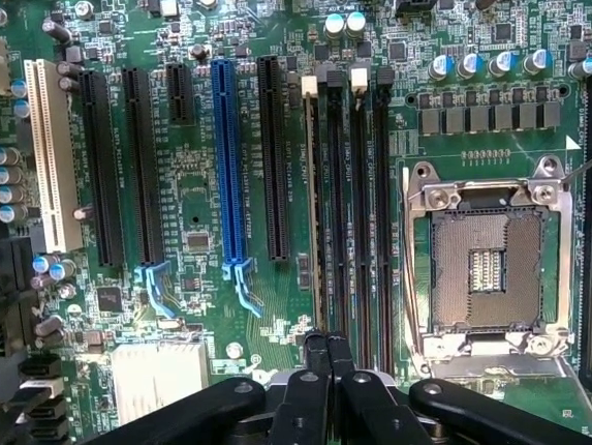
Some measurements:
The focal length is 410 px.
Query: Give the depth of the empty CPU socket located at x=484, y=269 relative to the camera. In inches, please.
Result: 7.4 in
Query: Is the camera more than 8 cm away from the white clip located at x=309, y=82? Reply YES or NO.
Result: YES
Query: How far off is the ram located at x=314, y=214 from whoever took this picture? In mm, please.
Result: 187 mm
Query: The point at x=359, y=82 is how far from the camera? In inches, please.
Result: 6.5 in
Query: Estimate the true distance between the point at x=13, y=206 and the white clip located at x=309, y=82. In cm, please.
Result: 15.0 cm
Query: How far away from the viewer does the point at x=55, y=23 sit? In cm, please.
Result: 17.7 cm
